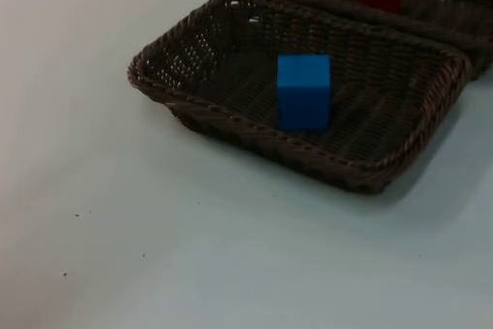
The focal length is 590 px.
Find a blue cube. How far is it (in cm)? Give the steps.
Position in the image: (302, 91)
Edges: (303, 54), (303, 129)
Apparent span = 129 - 54 = 75 px
True span: about 6.9 cm
Depth = focal length * true span / apparent span = 590 * 6.9 / 75 = 54.3 cm
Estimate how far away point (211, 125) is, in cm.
55.9
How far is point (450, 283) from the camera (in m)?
0.465
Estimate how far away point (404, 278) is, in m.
0.470
